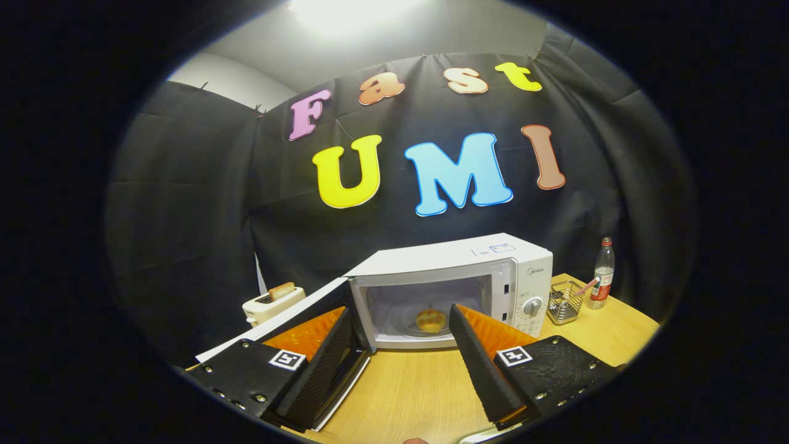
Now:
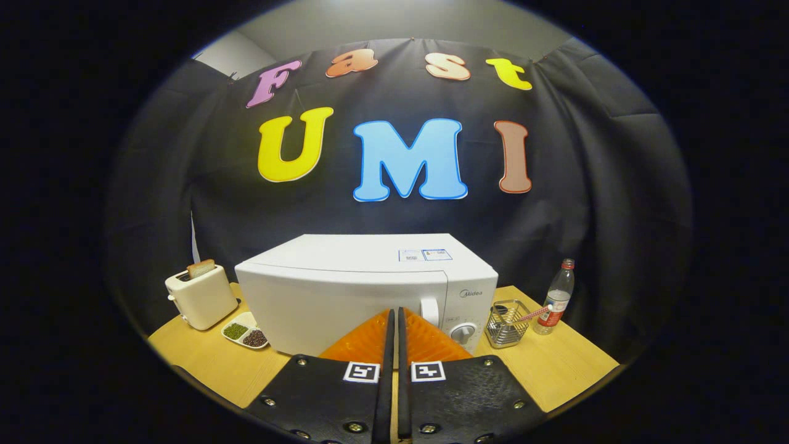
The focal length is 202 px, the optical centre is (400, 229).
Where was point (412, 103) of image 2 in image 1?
[448, 122]
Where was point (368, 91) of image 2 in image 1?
[406, 115]
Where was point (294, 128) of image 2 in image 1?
[348, 157]
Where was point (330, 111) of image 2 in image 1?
[378, 138]
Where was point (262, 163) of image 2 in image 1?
[324, 192]
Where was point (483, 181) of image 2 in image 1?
[523, 183]
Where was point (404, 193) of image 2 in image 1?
[460, 204]
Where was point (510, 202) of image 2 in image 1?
[550, 197]
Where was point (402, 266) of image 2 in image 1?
[478, 259]
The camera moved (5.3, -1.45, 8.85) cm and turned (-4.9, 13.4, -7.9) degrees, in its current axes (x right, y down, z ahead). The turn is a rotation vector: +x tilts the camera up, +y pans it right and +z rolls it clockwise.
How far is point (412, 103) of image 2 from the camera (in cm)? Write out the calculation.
Match in image 1: (448, 122)
Lens distortion: too large to triangulate
Estimated depth ≈ 55.0 cm
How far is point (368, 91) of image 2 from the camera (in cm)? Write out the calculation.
Match in image 1: (406, 115)
Lens distortion: too large to triangulate
Estimated depth ≈ 54.6 cm
